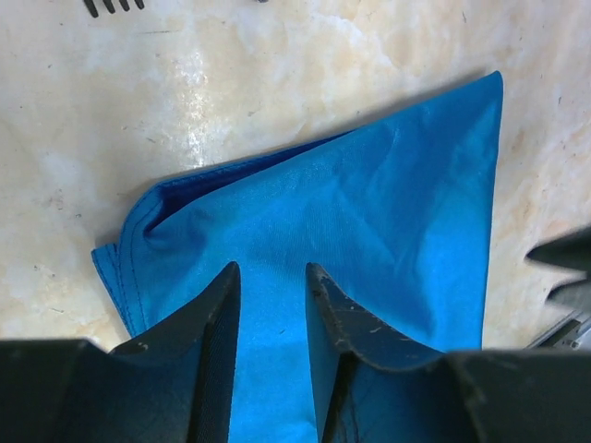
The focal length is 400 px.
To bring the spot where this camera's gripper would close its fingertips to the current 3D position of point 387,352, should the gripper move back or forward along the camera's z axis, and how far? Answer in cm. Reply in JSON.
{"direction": "back", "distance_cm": 7.7}

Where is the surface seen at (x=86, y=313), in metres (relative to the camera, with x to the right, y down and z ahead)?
(-0.083, 0.036, 0.152)

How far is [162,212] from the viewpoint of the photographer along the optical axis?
0.156 meters

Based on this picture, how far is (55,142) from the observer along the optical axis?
0.127m

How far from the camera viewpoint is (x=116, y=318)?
161 millimetres

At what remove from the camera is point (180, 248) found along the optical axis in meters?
0.166

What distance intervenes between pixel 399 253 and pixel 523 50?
0.160m

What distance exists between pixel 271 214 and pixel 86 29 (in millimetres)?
106

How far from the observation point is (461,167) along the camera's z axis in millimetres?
271

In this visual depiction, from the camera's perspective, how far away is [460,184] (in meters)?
0.275

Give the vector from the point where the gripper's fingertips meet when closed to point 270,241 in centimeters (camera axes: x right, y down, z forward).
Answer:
(-0.4, -1.0, 4.8)

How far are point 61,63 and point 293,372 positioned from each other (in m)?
0.201

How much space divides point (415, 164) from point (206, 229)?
0.453ft

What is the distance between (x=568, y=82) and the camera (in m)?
0.327

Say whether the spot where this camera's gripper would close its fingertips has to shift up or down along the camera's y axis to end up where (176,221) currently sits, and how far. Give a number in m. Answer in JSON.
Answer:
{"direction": "up", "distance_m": 0.019}

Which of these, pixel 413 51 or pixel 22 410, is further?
pixel 413 51

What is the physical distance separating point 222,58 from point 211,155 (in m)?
0.038

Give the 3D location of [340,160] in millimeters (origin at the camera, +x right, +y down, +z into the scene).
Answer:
(22, -31, 205)

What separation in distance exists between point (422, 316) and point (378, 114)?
0.160 metres

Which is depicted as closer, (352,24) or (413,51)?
(352,24)

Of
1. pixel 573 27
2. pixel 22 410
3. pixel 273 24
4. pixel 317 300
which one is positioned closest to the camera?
pixel 22 410

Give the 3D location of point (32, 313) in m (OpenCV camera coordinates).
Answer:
(-0.096, 0.034, 0.140)

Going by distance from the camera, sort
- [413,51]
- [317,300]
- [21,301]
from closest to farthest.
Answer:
[317,300] → [21,301] → [413,51]

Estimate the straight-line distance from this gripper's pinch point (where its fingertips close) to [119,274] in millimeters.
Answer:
60

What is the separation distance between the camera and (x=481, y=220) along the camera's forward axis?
29.8 cm

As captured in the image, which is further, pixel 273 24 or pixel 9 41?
pixel 273 24

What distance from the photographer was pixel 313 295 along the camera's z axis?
11.8cm
